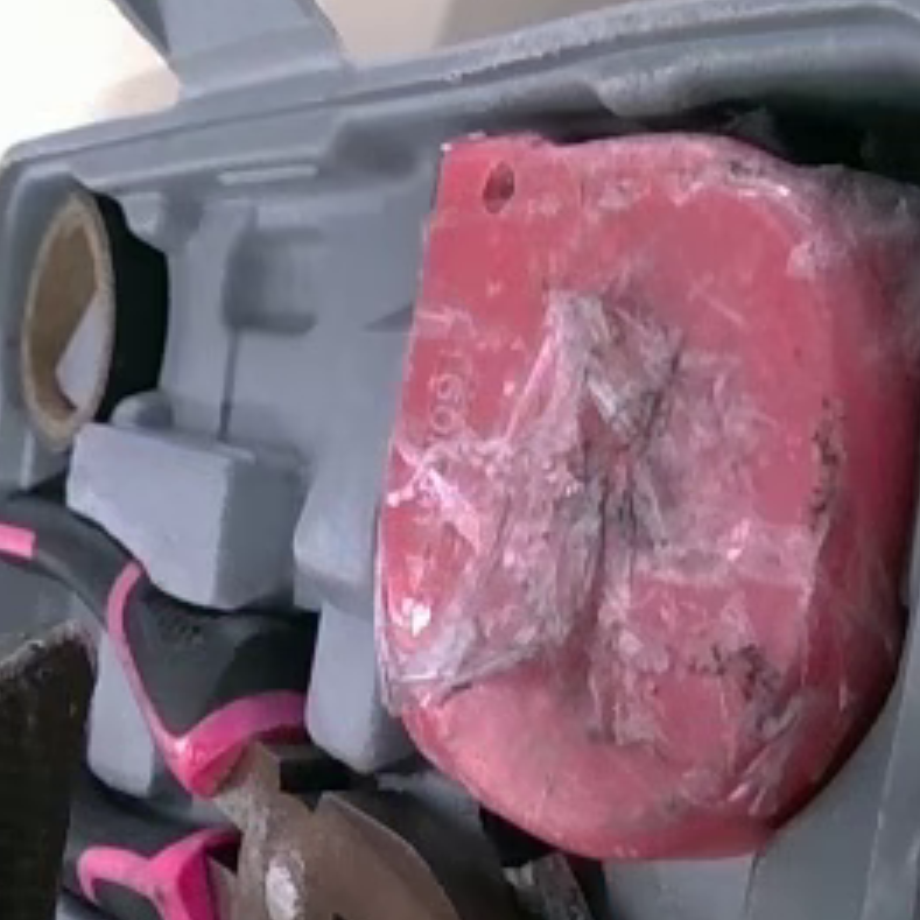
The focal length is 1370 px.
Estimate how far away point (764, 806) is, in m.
0.09
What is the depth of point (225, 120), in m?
0.17
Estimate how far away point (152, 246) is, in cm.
20.7
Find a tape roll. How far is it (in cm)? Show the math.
Position in the image: (92, 337)
Edge pixels: (81, 425), (109, 202)
Apparent span = sqrt((109 - 81)^2 + (425 - 202)^2) = 225 px
Physical span: about 3.4 cm
Depth = focal length * physical span / apparent span = 1370 * 3.4 / 225 = 20.7 cm
